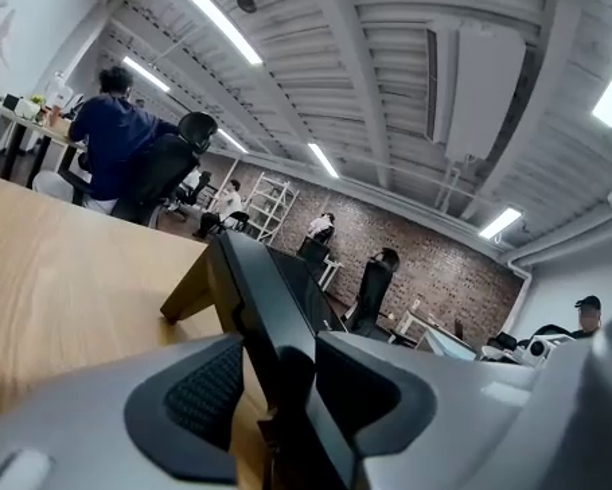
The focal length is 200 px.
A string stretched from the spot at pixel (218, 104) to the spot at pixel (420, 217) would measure 4.91 m.
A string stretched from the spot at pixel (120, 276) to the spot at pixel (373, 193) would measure 4.66 m.
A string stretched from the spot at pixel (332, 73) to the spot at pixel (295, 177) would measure 2.98 m.
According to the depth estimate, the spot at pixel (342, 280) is 4.47 m from the camera.
